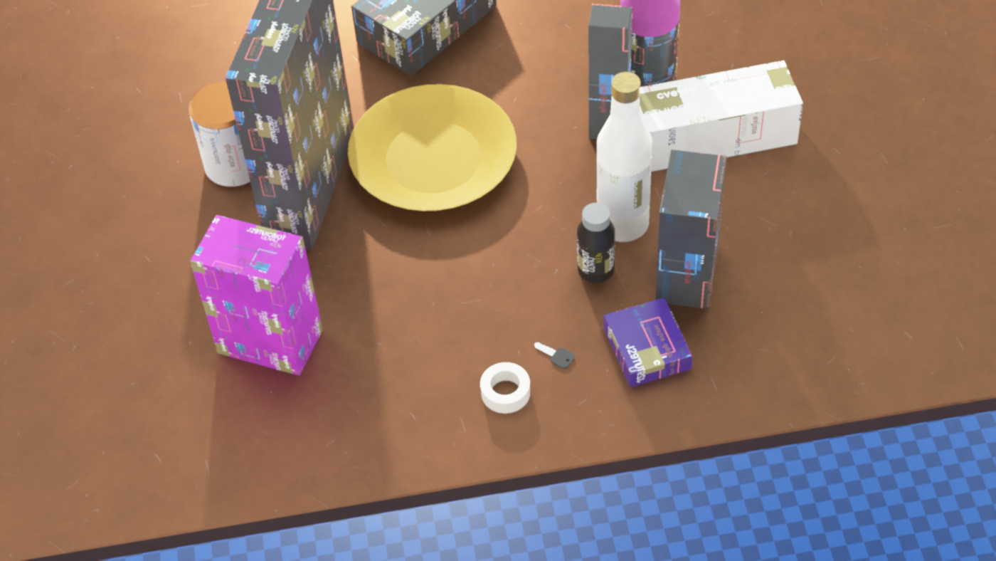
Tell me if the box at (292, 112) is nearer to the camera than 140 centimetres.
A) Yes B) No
B

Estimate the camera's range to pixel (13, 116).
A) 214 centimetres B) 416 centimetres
A

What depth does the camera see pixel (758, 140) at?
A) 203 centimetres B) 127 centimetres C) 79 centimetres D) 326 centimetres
A

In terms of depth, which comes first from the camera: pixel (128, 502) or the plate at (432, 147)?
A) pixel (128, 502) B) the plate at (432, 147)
A

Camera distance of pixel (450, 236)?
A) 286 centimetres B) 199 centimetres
B

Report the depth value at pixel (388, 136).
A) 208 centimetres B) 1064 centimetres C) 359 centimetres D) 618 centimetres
A

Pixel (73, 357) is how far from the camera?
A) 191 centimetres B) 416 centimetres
A

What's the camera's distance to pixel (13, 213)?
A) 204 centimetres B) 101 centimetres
A

